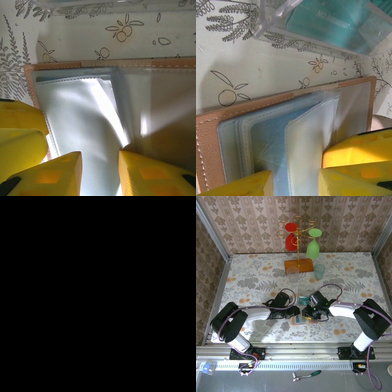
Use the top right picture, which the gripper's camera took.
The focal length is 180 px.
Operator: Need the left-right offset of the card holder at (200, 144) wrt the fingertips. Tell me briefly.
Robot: 1.6 in to the left, roughly.
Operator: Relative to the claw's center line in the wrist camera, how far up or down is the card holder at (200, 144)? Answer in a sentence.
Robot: It's 1.0 in up.
